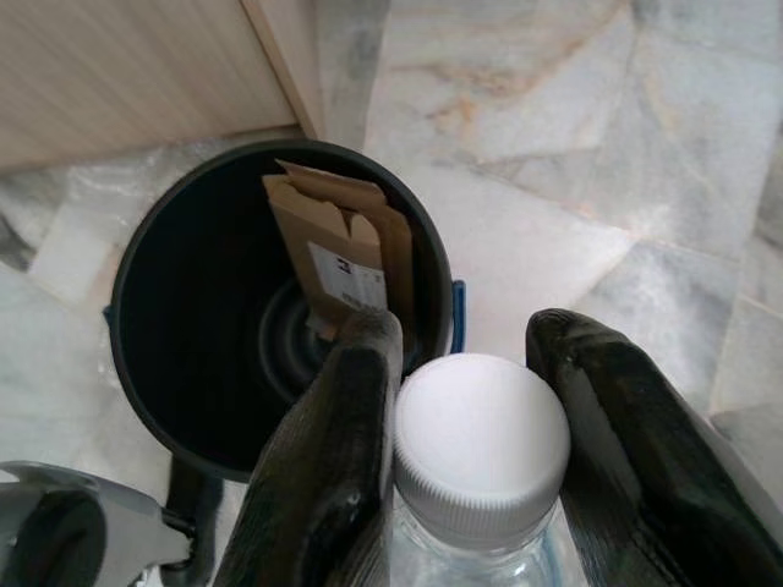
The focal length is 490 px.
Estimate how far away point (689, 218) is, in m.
0.69
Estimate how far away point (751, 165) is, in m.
0.70
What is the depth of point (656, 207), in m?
0.70
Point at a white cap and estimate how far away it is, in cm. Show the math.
Position in the image: (480, 427)
Opposite edges: (482, 355), (482, 548)
Size in the image = 548 - 355 = 193 px
Actual size ~ 2.9 cm
Distance from the camera = focal length * actual size / size in the image = 490 * 2.9 / 193 = 7.4 cm
